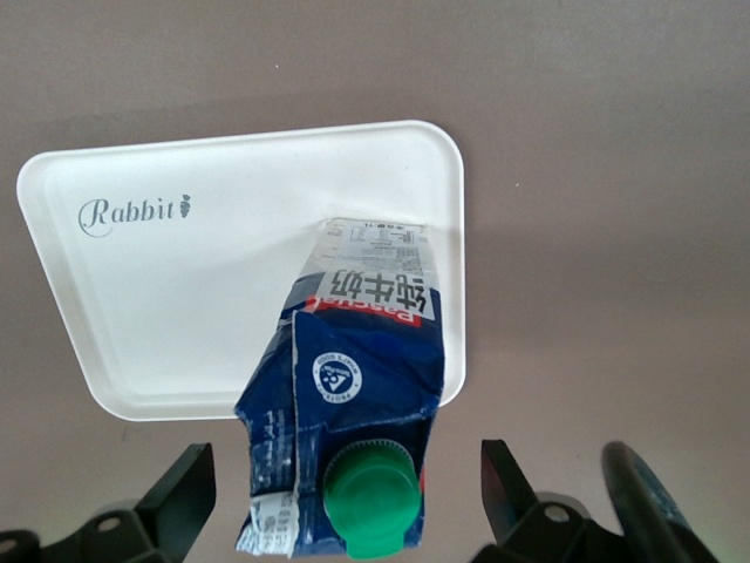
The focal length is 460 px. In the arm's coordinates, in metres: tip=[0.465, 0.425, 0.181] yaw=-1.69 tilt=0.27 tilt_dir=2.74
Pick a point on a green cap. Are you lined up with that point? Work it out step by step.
Green cap: pixel (370, 483)
Going straight down, the gripper lands at: (347, 448)
Error right in the image: about 0.009 m
Error up in the image: about 0.007 m, ignoring height (the point only appears below the landing spot because of the viewpoint)
Image right, in the arm's axes = (cos(yaw), sin(yaw)) = (cos(-1.69), sin(-1.69)) = (-0.119, -0.993)
Image up, in the arm's axes = (-sin(yaw), cos(yaw)) = (0.993, -0.119)
Move = error right * image right + error up * image up = 0.009 * (-0.119, -0.993) + 0.007 * (0.993, -0.119) = (0.006, -0.010) m
New position = tip + move = (0.465, 0.425) + (0.006, -0.010) = (0.471, 0.415) m
Length of the move = sqrt(0.006^2 + (-0.010)^2) = 0.012 m
Lined up (within 0.02 m)? 0.012 < 0.02, so yes
